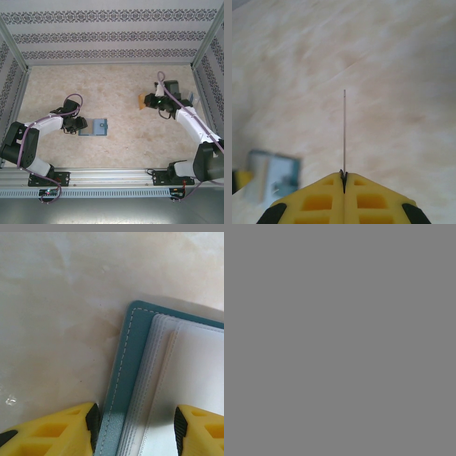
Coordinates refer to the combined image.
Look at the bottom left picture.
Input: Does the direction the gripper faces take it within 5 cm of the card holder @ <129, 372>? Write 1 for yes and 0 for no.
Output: 1
